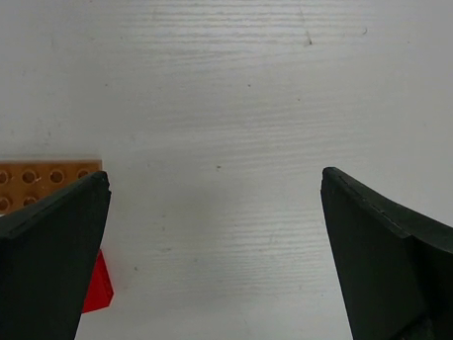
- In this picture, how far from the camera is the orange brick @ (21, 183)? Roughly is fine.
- about 0.23 m
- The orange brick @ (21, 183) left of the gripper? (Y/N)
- Y
